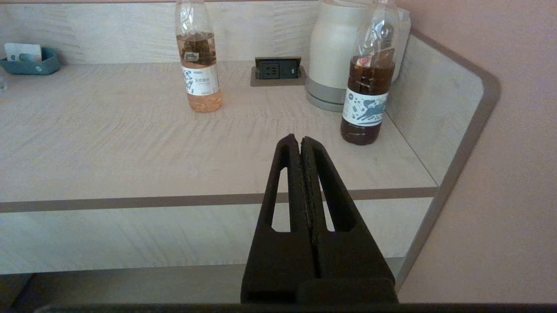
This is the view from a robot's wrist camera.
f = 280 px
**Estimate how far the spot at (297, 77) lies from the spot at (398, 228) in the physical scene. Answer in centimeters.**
41.6

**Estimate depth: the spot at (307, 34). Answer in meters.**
0.746

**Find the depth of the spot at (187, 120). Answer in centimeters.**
53.1

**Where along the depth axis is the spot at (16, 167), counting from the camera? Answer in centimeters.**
42.3

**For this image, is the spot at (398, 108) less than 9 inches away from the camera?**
No.

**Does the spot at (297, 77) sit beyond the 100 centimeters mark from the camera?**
No.

